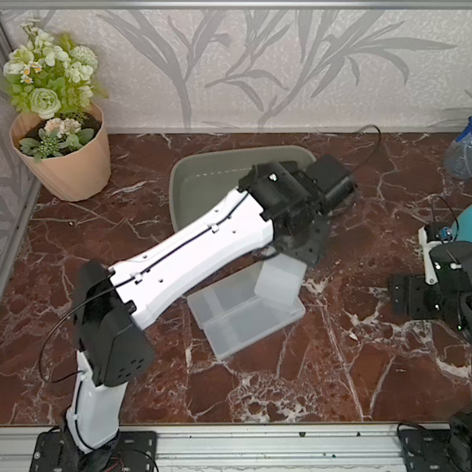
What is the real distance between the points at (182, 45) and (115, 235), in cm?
46.8
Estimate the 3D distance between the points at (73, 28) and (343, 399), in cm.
94.6
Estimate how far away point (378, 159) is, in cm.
119.1
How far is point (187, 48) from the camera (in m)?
1.087
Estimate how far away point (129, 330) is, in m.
0.438
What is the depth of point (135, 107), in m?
1.215
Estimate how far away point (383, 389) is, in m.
0.822
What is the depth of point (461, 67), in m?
1.133
